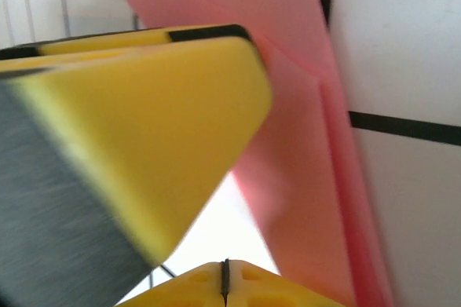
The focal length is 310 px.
The pink paper sheet at column 298, row 174 lies to the gripper's right.
Along where the gripper points, the separation between its tips and the pink paper sheet at column 298, row 174 is 15 millimetres.
